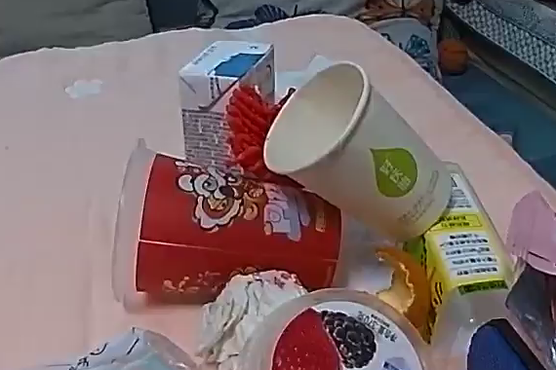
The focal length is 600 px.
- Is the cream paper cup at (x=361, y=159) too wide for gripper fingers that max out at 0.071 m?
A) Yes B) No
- B)
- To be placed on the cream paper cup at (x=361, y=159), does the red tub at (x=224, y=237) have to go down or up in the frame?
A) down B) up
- B)
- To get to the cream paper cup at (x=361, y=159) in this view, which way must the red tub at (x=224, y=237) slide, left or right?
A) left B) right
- B)
